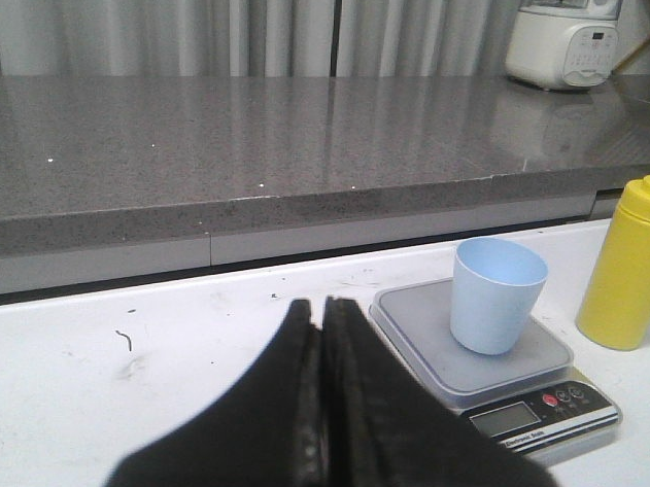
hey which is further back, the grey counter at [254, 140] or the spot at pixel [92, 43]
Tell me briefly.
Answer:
The spot at pixel [92, 43].
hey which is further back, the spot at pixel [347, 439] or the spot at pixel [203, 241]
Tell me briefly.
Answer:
The spot at pixel [203, 241].
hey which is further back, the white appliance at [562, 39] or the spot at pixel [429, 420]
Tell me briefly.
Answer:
The white appliance at [562, 39].
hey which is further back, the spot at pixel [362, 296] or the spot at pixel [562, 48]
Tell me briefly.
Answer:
The spot at pixel [562, 48].
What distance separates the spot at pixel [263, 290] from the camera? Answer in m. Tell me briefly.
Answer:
It's about 0.573 m away.
